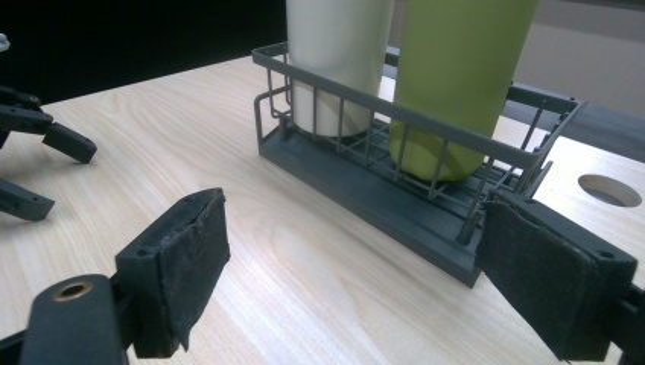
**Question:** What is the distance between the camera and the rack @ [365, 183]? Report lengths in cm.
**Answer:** 27.5 cm

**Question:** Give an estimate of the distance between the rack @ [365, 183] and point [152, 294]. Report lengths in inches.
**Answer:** 8.8 in

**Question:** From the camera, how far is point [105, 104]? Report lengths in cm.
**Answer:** 42.4 cm

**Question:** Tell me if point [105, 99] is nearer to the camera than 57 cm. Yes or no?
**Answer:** yes

